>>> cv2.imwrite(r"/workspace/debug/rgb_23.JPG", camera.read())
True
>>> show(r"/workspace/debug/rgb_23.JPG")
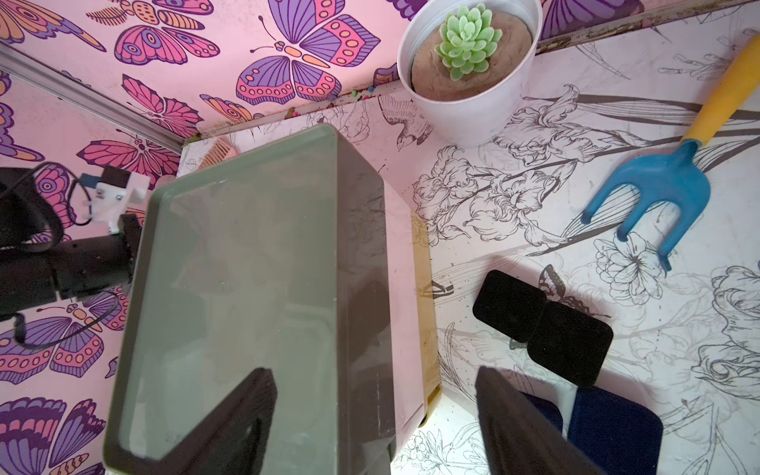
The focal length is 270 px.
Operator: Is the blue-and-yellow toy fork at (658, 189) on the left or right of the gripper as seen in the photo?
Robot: right
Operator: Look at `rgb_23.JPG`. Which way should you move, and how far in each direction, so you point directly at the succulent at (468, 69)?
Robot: right 0.086 m, then up 0.104 m
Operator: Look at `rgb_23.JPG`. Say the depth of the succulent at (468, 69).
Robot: 0.248 m
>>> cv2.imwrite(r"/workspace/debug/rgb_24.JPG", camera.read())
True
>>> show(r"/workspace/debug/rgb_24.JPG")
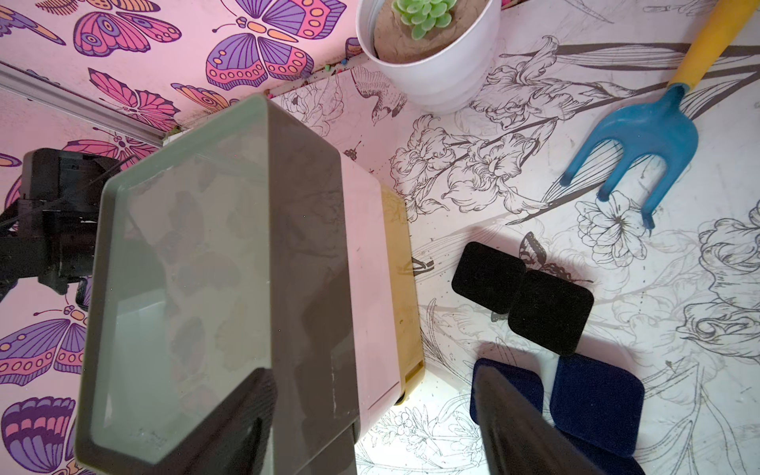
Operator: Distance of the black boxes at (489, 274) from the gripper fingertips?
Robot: 0.198 m
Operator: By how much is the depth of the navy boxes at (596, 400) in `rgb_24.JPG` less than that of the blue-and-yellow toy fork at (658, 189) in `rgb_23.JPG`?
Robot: 0.036 m
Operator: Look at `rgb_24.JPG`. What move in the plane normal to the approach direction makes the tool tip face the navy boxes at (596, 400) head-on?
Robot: right 0.178 m, then down 0.120 m
